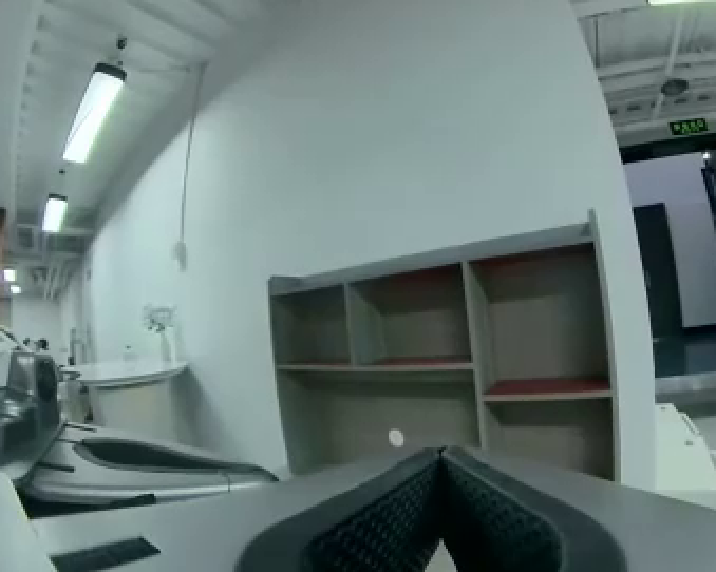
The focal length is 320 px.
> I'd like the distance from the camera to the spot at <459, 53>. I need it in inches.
Approximately 29.2 in.
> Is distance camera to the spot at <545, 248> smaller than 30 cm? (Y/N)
N.
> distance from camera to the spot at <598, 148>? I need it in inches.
Around 20.7 in.
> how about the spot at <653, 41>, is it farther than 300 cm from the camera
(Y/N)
N.
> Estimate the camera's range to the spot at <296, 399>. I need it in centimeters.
I'd estimate 98.1 cm.
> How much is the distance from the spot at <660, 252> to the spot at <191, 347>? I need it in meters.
About 4.910 m, straight-line.
